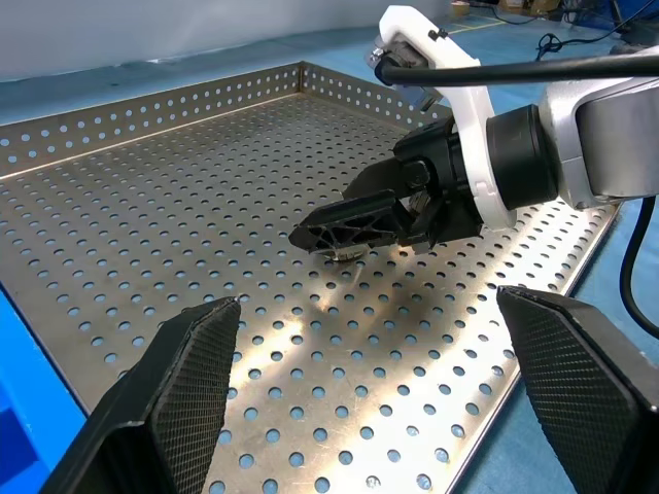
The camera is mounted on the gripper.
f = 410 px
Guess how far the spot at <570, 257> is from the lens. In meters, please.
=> Roughly 0.291 meters from the viewpoint.
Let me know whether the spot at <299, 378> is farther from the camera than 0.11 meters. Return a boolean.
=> True
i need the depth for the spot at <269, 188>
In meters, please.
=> The camera is 0.334 meters from the spot at <269, 188>.
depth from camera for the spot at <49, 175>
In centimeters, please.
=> I'd say 32.7 centimeters.
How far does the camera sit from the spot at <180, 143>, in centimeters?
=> Approximately 38.8 centimeters.
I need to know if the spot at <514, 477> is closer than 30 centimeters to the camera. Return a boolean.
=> True
